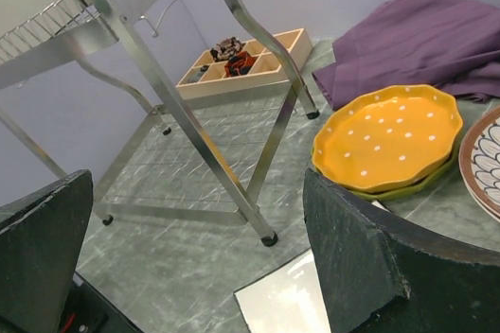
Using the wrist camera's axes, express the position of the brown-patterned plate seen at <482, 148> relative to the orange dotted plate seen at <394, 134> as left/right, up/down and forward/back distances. Right: 58 mm, then down: 15 mm, then back: 88 mm.
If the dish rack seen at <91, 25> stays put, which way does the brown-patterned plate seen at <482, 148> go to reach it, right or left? Left.
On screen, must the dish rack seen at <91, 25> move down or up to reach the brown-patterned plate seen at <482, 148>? Down.
